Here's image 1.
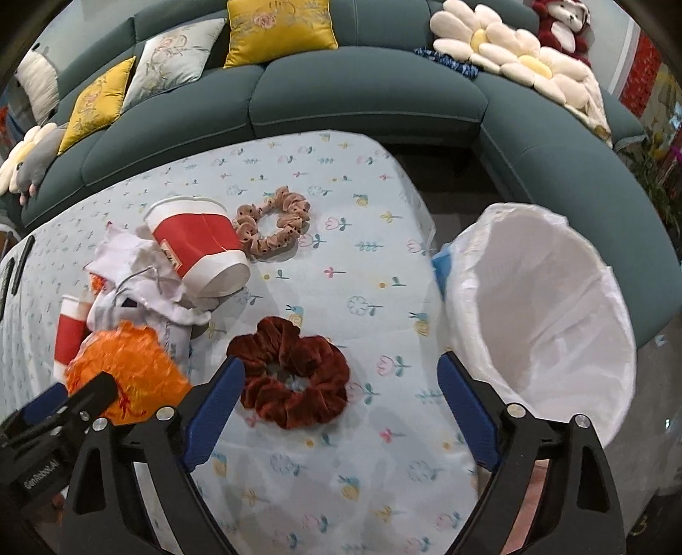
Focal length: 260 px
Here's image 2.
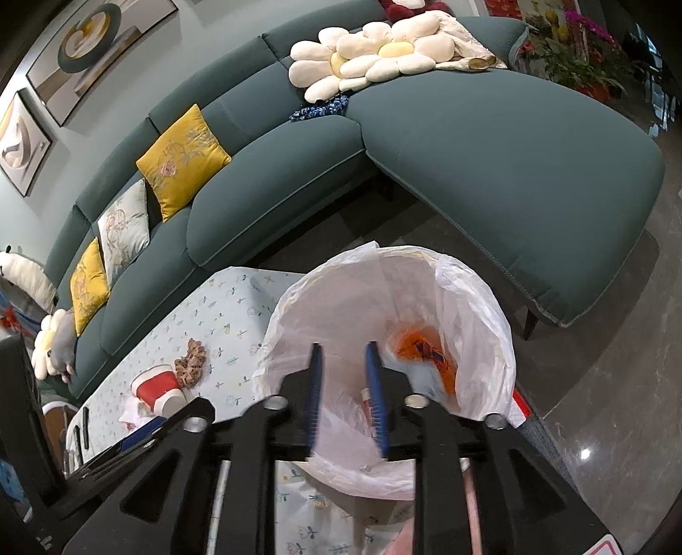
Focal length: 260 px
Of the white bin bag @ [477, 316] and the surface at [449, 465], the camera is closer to the surface at [449, 465].
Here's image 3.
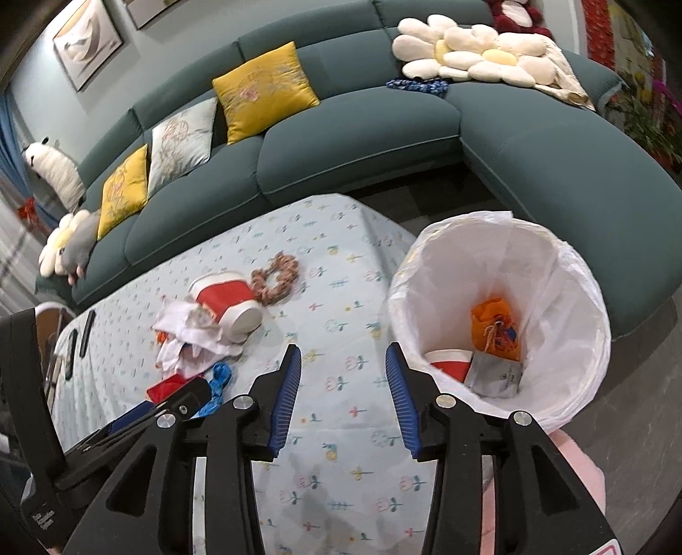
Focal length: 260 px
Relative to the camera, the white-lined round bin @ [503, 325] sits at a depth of 15.0 inches.
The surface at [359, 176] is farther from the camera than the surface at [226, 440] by 28.8 inches.
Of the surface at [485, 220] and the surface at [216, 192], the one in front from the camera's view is the surface at [485, 220].
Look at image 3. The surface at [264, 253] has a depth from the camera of 16.0 inches.
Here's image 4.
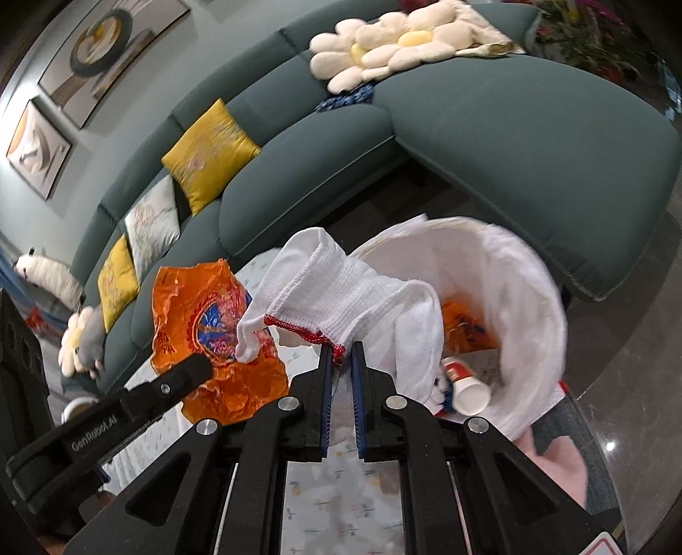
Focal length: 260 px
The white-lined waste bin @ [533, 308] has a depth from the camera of 8.3 inches.
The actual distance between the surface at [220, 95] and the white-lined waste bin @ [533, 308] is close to 58.1 inches.
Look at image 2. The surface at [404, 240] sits 35.8 inches from the camera.
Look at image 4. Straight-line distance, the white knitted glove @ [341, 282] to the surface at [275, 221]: 29.2 inches.
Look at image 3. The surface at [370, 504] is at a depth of 7.1 inches.
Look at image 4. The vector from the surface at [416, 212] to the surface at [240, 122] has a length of 35.9 inches.
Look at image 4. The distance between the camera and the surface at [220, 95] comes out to 38.0 inches.
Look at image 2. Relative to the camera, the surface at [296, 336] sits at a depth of 12.4 inches.
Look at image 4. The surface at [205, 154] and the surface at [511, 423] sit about 50.0 inches from each other.
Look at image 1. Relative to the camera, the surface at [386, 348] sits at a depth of 7.6 inches.
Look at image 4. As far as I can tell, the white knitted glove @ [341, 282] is 5.1 inches from the camera.
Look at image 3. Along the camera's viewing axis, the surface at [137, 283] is 19.9 inches out.
